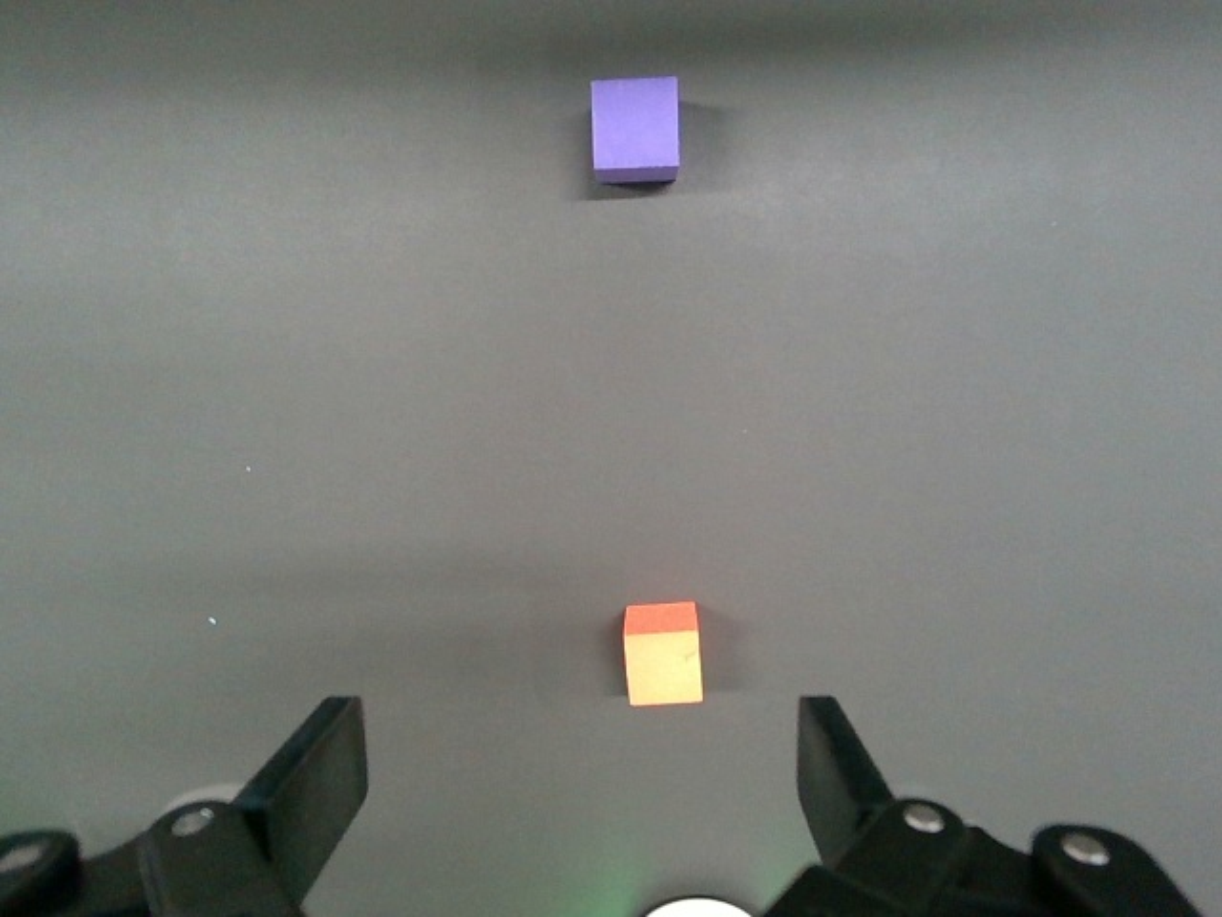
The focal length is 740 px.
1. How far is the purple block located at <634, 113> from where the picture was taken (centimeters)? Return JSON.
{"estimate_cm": 52.2}
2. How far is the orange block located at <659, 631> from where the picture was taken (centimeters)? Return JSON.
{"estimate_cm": 60.5}
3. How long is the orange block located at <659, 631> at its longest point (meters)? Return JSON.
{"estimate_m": 0.083}
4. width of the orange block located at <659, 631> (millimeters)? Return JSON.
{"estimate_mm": 59}
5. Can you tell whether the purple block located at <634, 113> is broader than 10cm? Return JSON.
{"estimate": false}
